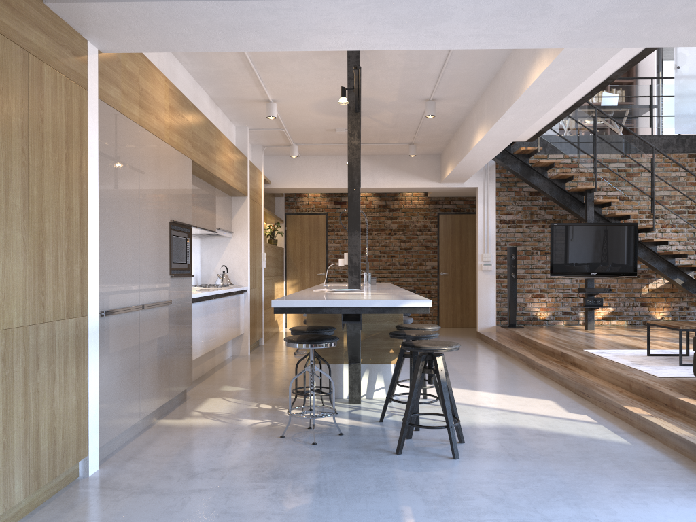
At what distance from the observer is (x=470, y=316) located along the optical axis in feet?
36.5

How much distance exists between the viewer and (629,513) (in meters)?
2.62

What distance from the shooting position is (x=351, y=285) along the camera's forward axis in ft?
15.7

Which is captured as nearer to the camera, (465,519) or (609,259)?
(465,519)

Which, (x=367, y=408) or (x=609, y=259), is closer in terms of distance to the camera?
(x=367, y=408)

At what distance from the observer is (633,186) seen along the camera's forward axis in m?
8.38

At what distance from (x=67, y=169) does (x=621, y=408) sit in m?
3.83

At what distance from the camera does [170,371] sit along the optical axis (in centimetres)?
446

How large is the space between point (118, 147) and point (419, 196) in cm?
813

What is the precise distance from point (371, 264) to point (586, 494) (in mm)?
8452

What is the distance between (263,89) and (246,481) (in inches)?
163

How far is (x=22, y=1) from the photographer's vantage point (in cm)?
251

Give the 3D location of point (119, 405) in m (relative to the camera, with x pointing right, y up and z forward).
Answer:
(-1.33, -0.79, 3.51)

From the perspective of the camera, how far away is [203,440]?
378 centimetres

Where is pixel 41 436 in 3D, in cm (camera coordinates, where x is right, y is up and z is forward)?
(-135, -73, 265)

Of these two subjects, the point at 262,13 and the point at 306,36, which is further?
the point at 306,36

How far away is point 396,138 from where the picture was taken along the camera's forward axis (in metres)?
8.27

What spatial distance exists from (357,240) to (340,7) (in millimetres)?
2265

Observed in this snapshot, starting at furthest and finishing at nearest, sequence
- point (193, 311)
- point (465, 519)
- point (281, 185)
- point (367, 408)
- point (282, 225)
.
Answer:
point (282, 225) → point (281, 185) → point (193, 311) → point (367, 408) → point (465, 519)

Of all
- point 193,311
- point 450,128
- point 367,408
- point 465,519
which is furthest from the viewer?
point 450,128

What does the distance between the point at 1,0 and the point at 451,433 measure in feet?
9.73

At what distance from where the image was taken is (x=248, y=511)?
265 centimetres

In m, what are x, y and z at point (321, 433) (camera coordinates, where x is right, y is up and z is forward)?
(-0.17, -1.06, 3.91)
